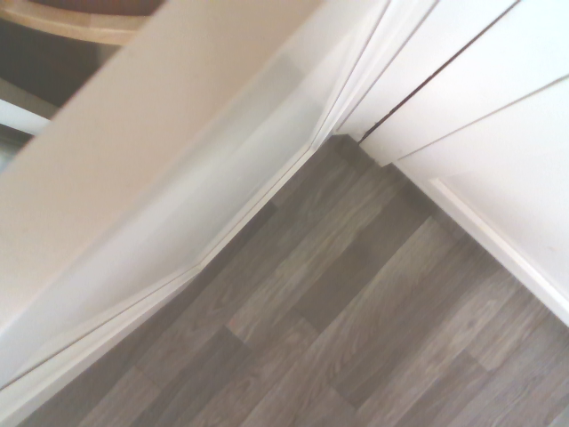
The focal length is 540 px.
[request] What's the z-distance of point (4, 157) from the camera, in cm? Leave out the unit.
[reply] 63
[request] What's the z-distance of point (513, 363) from the camera, in cm? Leave out the unit.
[reply] 96
[request] What's the z-distance of point (290, 193) from the camera, in cm? Leave out the unit.
[reply] 96
[request] What's the z-distance of point (69, 29) from the camera, in cm? Leave out the unit.
[reply] 49
[request] What's the z-distance of point (511, 51) from the camera, in cm? Leave out the unit.
[reply] 39
[request] What's the z-distance of point (509, 67) from the camera, in cm? Leave out the unit.
[reply] 41
